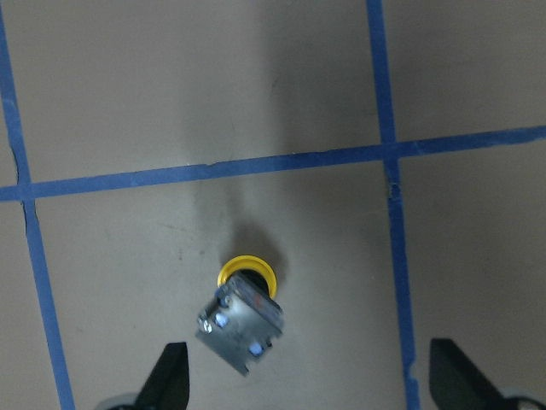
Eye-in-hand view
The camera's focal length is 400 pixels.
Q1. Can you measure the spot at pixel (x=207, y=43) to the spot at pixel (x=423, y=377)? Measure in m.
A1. 0.271 m

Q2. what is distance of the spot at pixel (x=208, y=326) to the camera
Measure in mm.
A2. 196 mm

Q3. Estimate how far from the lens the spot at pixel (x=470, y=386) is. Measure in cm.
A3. 11.4 cm

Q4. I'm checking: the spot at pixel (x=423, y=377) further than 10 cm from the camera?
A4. yes

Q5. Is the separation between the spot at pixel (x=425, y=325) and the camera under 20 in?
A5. yes

